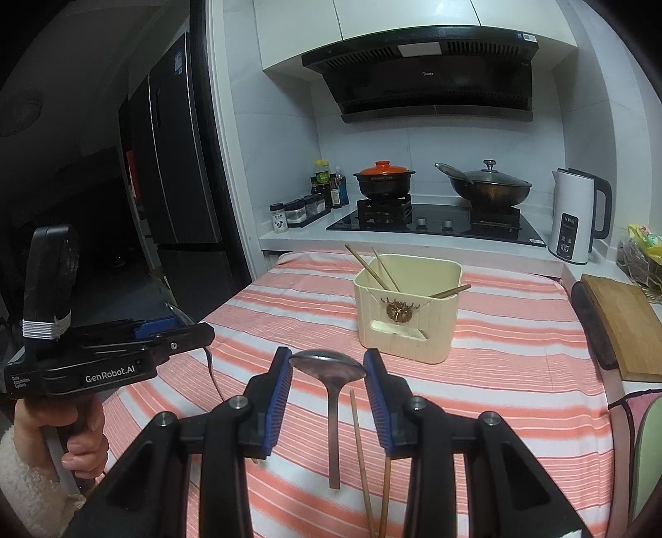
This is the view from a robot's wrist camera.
Going by depth from the camera, is the point at column 344, row 313 the nearer one relative to the cream bin at pixel column 408, row 306?
No

Going by depth from the camera, is the point at column 339, row 293 the nearer one relative to the point at column 155, row 312?
Yes

Going by depth from the camera, is the point at column 168, row 214 the nearer one relative to the point at column 360, row 229?
No

Going by depth from the camera, is the point at column 454, row 347 the nearer one relative to the point at column 328, row 332?
Yes

